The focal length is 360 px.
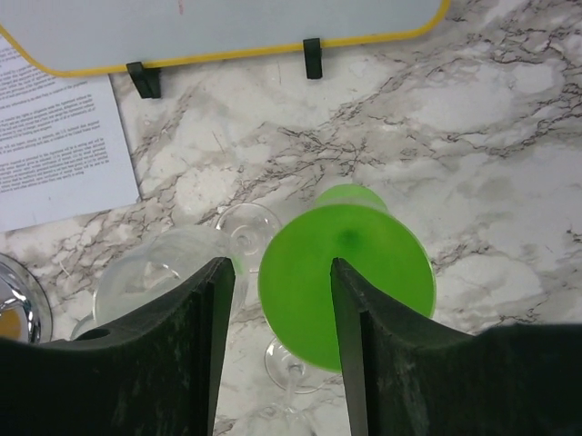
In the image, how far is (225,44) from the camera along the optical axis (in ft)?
0.93

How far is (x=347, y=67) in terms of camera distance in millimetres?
304

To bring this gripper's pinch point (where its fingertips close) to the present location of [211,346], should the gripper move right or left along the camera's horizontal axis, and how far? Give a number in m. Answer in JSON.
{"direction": "left", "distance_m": 0.020}

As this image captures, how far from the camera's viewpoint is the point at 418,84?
29.8cm

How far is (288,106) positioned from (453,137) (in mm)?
144

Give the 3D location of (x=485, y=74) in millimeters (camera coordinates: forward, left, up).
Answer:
(289, -157, 119)

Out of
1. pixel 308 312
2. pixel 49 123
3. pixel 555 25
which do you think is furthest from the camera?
pixel 49 123

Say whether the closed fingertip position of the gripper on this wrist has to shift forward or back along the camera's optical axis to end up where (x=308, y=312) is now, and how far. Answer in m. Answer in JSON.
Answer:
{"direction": "forward", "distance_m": 0.022}

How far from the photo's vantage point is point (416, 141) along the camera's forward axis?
1.002 ft

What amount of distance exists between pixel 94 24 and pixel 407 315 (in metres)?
0.32

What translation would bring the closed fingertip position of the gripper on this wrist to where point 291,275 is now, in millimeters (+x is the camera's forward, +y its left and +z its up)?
(20, -5, -7)

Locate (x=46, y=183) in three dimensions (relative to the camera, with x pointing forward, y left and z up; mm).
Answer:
(367, 257, 39)

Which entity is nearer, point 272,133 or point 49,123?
point 272,133

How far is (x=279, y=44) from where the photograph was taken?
0.28 meters

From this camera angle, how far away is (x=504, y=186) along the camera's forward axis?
300 mm

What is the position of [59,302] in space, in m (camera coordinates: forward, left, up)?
(0.392, 0.261, -0.092)

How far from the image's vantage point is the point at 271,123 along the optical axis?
32.3 centimetres

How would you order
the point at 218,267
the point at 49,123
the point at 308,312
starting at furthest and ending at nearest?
the point at 49,123, the point at 308,312, the point at 218,267

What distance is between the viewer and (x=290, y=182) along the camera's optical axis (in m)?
0.33

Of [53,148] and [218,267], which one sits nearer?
[218,267]

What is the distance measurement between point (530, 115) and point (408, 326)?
293mm

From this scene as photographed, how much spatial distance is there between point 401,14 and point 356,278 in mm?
226

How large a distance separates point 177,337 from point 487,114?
0.31 meters

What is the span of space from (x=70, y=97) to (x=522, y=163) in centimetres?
42.1

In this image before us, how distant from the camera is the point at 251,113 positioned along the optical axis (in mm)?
324

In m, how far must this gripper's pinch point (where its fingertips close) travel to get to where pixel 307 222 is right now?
0.03

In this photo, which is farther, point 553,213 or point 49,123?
point 49,123
